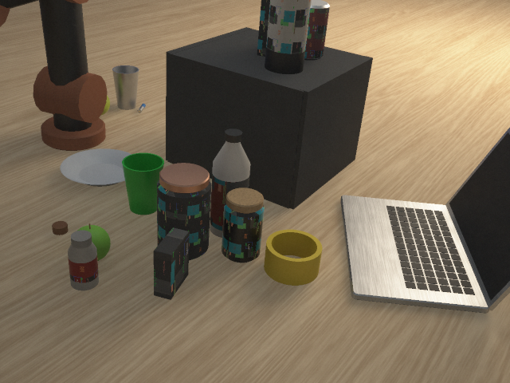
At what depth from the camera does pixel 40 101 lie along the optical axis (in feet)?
4.290

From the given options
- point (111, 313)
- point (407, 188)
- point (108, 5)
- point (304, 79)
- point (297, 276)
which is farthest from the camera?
point (108, 5)

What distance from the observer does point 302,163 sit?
1143mm

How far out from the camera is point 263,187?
119.6 cm

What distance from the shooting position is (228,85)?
1.148 m

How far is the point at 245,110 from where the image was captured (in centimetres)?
114.9

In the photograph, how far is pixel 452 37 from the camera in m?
2.521

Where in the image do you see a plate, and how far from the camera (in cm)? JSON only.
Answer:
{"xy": [95, 167], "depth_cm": 126.2}

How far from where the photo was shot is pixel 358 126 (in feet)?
4.410

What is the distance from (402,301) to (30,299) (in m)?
0.570

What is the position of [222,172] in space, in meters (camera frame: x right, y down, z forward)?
(-0.055, -0.032, 1.012)

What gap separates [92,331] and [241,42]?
72.7cm

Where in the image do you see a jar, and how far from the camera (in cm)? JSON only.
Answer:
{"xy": [242, 225], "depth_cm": 96.9}

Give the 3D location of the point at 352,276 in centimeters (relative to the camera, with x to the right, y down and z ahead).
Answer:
(16.1, 14.0, 98.4)

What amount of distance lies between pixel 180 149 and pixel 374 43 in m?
1.319

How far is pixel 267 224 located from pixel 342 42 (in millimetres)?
1379

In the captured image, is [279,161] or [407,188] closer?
[279,161]

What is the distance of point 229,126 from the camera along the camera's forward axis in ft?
3.885

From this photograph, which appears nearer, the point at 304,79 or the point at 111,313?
the point at 111,313
